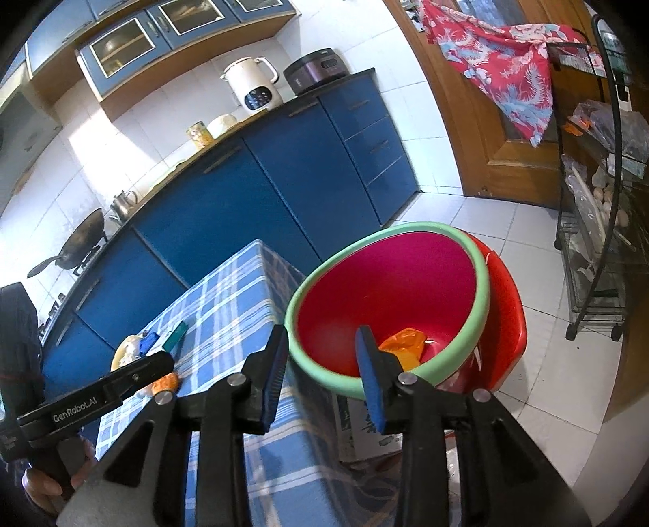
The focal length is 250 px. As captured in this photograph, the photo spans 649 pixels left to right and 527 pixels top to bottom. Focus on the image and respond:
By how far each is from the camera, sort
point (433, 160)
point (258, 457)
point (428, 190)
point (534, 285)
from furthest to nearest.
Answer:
point (428, 190) > point (433, 160) > point (534, 285) > point (258, 457)

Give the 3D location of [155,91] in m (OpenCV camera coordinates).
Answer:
(-0.869, -0.917, 0.822)

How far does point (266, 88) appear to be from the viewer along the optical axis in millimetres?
817

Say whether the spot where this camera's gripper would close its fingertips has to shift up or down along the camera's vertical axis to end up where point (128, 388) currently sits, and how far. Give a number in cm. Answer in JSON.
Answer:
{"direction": "down", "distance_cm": 4.8}

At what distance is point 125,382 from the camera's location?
119 millimetres

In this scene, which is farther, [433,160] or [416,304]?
[433,160]

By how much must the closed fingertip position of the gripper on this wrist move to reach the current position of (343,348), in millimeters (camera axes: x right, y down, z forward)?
(34, 97, 271)

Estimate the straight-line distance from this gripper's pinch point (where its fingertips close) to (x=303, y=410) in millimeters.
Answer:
119

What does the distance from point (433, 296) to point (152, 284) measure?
80.4cm

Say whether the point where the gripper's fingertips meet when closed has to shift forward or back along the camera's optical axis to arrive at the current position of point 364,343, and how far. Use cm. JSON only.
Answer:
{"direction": "back", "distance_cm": 2.9}

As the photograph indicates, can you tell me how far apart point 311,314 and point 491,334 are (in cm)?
25.3

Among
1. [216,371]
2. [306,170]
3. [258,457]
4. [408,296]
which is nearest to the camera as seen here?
[258,457]

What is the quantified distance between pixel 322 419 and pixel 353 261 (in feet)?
0.770

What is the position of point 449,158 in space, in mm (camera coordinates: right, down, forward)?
(646, -561, 1068)

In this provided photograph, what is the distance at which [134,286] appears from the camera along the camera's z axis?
64.6 centimetres

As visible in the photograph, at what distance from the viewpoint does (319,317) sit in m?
0.362

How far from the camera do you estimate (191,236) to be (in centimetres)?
73.3

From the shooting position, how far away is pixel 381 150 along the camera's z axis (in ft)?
3.668

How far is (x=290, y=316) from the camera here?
0.306 meters

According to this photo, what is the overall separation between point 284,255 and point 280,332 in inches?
33.97

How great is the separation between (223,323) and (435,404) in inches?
13.90

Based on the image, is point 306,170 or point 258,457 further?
point 306,170

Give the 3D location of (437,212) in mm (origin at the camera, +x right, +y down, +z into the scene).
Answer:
(595, -289, 1174)

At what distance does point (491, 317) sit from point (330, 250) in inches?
33.66

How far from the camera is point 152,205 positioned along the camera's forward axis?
0.630 metres

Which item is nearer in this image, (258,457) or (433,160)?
(258,457)

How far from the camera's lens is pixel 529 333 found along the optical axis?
0.542 metres
